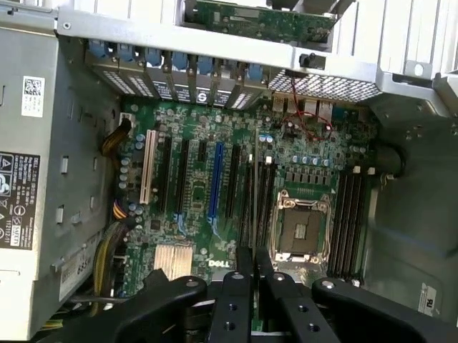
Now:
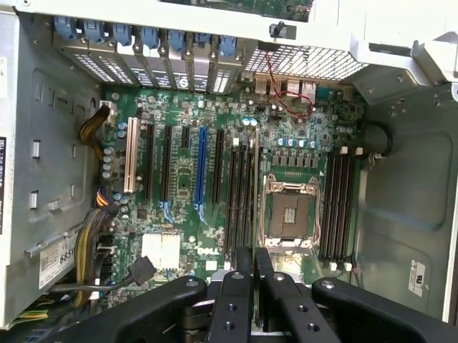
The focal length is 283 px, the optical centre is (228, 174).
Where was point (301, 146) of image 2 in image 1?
[315, 163]
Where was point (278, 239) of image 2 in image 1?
[288, 254]
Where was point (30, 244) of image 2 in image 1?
[55, 258]
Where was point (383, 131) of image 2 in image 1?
[397, 153]
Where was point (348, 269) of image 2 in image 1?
[355, 285]
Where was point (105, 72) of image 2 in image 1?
[128, 86]
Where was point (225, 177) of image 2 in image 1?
[238, 192]
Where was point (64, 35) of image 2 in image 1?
[96, 54]
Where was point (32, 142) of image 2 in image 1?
[62, 159]
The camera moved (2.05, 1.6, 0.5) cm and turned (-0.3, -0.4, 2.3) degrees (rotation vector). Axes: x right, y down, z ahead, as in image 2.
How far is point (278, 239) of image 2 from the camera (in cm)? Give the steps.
In image 1: (288, 254)
Lens distortion: small
With the camera's turn undone = (288, 254) rotated by (0.3, 0.4, -2.3) degrees = (293, 250)
Shift in x = 293 - 278 = 15 px
Pixels from centre = 293 - 228 = 65 px
Depth = (focal length × move right - pixels from centre × move ahead) / shift = (283 × 2.05 - 65 × 0.5) / 15 = (580.15 - 32.5) / 15 = 547.65 / 15 = 36.5 cm
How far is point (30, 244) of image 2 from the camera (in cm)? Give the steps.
In image 1: (55, 258)
Lens distortion: small
With the camera's turn undone = (55, 258) rotated by (0.3, 0.4, -2.3) degrees = (61, 263)
Shift in x = 61 - 30 = 31 px
Pixels from centre = 61 - 228 = -167 px
Depth = (focal length × move right - pixels from centre × move ahead) / shift = (283 × 2.05 - (-167) × 0.5) / 31 = (580.15 - (-83.5)) / 31 = 663.65 / 31 = 21.4 cm
